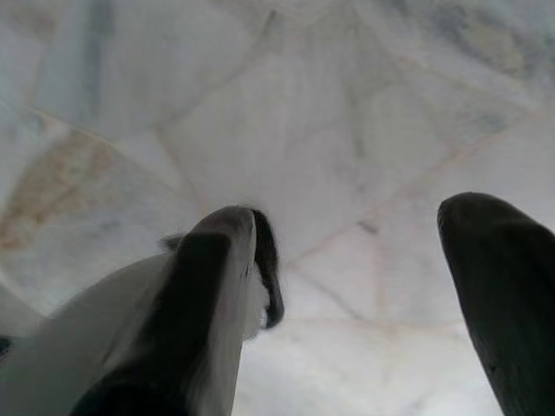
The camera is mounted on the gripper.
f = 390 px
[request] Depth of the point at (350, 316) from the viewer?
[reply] 25 inches
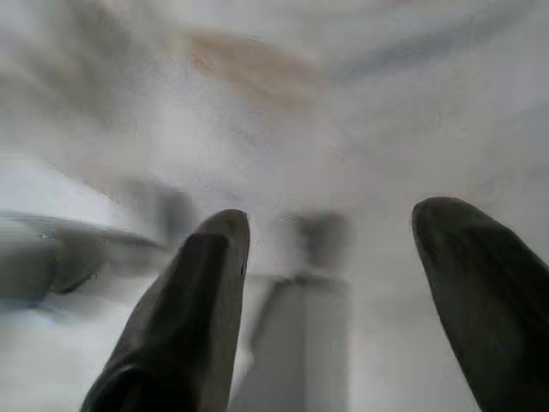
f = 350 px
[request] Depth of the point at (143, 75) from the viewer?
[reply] 27 inches
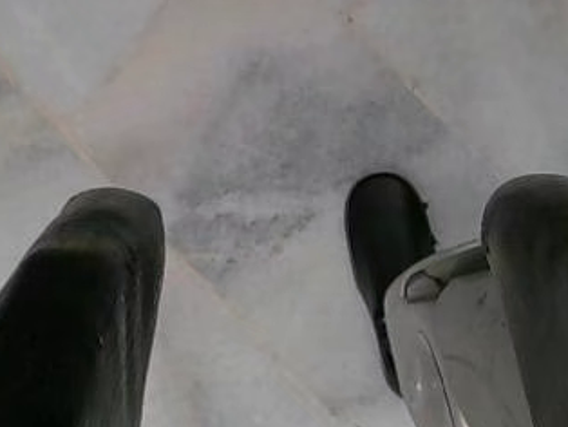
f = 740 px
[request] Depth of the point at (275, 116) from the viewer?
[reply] 25 inches
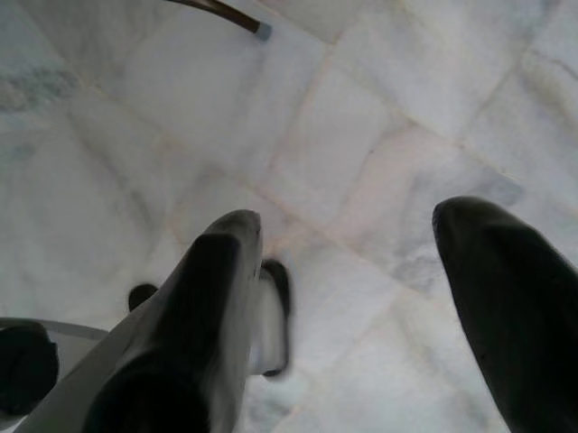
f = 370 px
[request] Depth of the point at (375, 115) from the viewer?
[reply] 25 inches
